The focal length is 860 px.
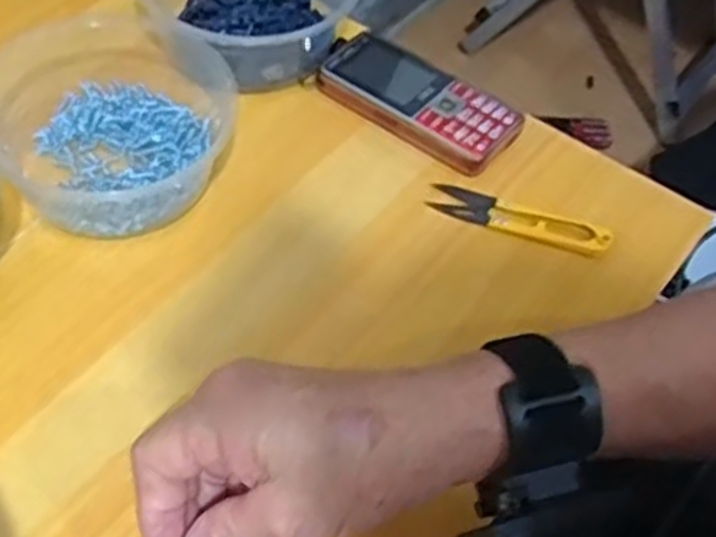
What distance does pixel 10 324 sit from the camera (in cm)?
44.2

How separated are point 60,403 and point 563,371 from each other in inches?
9.63

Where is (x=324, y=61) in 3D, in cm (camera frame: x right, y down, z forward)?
(-2.5, -13.4, 59.6)

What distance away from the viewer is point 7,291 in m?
0.46

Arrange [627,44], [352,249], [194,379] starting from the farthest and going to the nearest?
[627,44] → [352,249] → [194,379]

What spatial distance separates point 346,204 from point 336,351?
0.10 metres

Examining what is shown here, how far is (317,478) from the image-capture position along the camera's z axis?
0.990 feet

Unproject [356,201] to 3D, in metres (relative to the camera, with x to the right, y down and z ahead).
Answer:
(-0.003, -0.037, 0.524)

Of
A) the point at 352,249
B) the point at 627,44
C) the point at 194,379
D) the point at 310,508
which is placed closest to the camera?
the point at 310,508

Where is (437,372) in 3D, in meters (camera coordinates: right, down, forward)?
(0.029, 0.040, 0.325)

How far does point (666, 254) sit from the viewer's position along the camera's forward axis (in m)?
0.52

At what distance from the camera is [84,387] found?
0.42 metres

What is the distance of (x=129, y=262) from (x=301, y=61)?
187 mm

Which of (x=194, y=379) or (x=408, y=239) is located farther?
(x=408, y=239)

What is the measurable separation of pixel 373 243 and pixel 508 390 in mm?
200

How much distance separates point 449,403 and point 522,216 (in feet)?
0.78

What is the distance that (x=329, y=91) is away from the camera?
583mm

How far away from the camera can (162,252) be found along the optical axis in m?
0.49

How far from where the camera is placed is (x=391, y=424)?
306mm

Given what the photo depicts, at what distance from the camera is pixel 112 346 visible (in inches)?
17.39

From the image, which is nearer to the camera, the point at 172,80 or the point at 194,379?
the point at 194,379

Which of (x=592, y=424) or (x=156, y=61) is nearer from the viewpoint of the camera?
(x=592, y=424)

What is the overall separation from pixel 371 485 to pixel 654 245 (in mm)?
292
